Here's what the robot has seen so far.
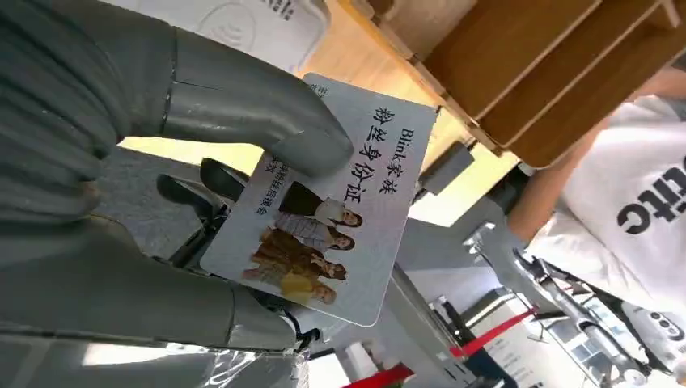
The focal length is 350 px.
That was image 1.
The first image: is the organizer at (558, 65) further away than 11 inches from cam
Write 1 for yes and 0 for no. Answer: 0
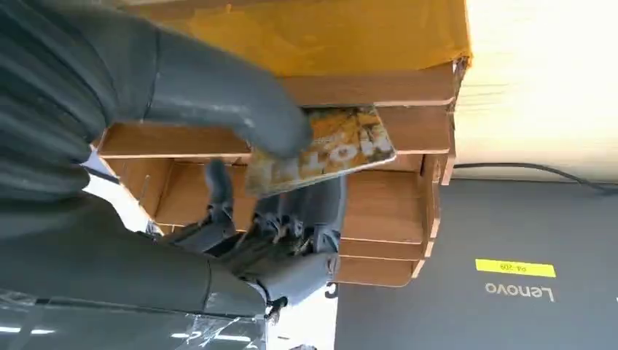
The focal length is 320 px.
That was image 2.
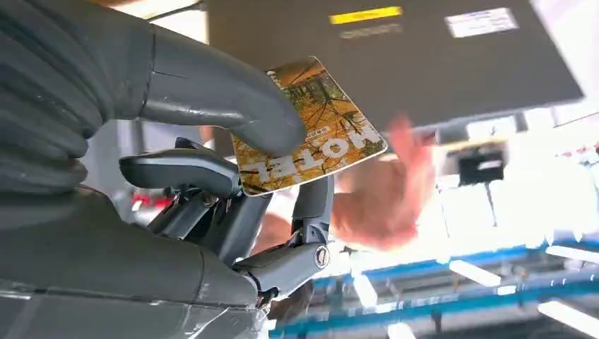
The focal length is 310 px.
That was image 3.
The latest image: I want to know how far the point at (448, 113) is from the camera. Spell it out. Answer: eleven inches
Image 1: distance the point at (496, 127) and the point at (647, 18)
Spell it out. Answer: four inches
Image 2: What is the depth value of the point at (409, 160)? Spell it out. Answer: nine inches
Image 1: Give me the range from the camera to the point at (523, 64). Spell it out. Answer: seven inches
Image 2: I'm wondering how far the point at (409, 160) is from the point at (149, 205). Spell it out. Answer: eight inches
